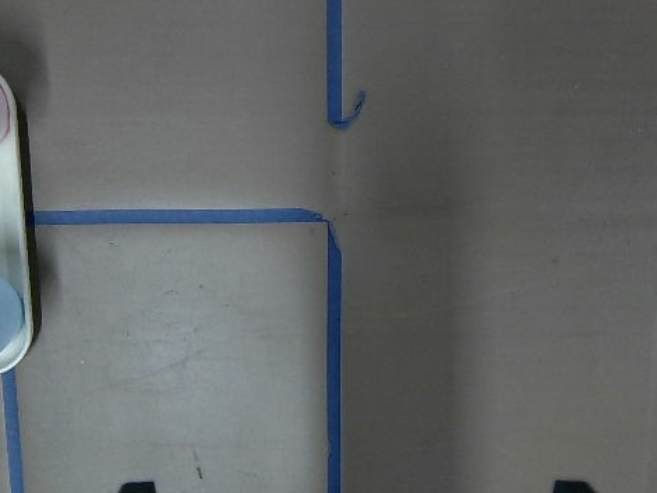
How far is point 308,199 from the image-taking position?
46.0 centimetres

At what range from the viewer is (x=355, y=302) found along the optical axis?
471 millimetres

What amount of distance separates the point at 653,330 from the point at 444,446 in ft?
0.58

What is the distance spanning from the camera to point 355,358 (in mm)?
477

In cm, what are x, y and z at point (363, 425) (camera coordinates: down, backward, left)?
(13.4, -48.4, -2.6)

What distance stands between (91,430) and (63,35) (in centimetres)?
28.4

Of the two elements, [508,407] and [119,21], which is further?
[508,407]

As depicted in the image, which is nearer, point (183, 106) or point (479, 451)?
point (183, 106)

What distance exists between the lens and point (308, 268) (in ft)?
1.53

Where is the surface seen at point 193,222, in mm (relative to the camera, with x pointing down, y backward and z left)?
(-17, -459, 96)

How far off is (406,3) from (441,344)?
9.48 inches

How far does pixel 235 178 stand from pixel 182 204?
0.04 meters

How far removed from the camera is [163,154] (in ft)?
1.48

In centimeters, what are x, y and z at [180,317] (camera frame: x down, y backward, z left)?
(5.2, -46.8, 10.8)

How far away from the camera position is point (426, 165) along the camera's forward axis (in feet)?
1.51

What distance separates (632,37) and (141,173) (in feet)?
1.16

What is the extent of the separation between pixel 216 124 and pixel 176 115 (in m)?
0.03

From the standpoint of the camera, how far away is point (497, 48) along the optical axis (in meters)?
0.45

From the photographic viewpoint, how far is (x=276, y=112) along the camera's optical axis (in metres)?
0.45

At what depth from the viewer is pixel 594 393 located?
0.49 m

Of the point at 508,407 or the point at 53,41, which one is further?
the point at 508,407
